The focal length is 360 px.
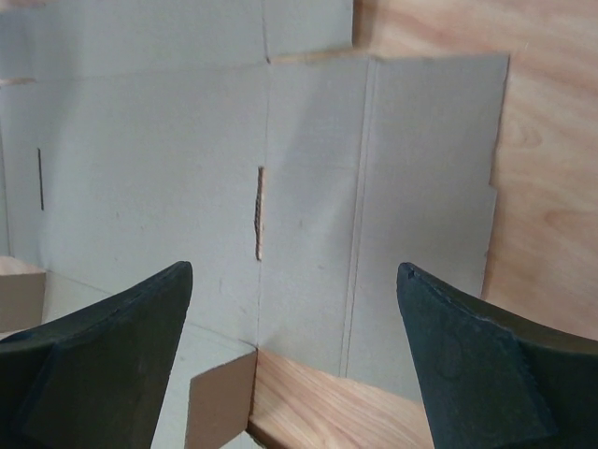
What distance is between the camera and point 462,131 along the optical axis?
17.0 centimetres

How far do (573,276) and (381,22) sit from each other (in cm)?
14.8

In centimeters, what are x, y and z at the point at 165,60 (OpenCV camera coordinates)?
(-9.2, -11.4, 25.4)

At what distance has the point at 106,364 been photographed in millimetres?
85

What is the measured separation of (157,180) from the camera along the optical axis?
0.272 meters

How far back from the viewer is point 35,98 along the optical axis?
13.29 inches

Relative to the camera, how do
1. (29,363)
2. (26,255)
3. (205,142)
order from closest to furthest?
1. (29,363)
2. (205,142)
3. (26,255)

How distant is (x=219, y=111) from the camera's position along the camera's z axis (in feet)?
0.778

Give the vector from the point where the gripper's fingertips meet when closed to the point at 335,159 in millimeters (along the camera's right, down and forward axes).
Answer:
(28, -54, 53)

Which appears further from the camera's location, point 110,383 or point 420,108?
point 420,108

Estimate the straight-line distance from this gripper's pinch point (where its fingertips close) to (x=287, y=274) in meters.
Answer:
0.079

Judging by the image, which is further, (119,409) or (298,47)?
(298,47)

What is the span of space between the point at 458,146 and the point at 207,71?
16.3 centimetres

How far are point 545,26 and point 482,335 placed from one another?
14.1cm

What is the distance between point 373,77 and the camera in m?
0.187

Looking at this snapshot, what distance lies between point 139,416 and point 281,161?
153 millimetres

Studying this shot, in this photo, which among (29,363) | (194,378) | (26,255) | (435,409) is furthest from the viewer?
(26,255)

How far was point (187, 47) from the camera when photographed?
0.799 ft

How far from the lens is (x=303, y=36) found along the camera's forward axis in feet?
0.664

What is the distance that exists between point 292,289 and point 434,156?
4.45 inches

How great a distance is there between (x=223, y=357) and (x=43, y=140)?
0.268 m

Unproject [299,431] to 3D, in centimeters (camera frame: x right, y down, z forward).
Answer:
(0.2, 13.8, 23.8)

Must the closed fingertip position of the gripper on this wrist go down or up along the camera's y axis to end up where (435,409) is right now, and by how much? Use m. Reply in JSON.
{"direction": "down", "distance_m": 0.038}

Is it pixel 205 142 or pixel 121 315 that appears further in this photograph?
pixel 205 142

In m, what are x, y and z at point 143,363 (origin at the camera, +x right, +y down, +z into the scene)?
(-0.045, 0.041, 0.105)

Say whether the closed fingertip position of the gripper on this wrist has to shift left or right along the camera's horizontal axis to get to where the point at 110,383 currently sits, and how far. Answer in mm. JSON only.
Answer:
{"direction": "left", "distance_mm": 38}

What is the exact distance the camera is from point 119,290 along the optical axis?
0.311m
